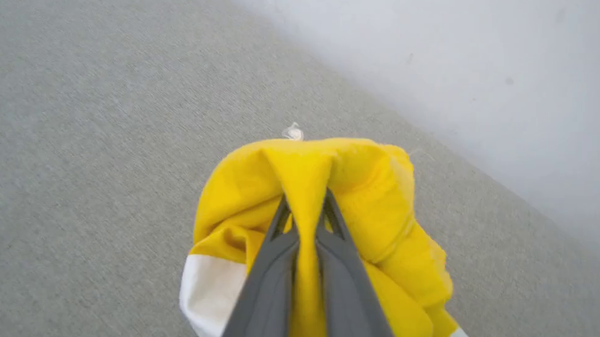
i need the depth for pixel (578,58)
Approximately 308 millimetres.
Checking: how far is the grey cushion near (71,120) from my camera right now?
Depth: 251 millimetres.
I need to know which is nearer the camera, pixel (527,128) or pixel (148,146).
Should be pixel (148,146).
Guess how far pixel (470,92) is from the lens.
It's about 409 millimetres away.
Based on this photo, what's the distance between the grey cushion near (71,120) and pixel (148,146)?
About 68 millimetres apart.
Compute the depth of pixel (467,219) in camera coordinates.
The camera is 287 millimetres from pixel (467,219).
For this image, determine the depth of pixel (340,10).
That's 454 millimetres.
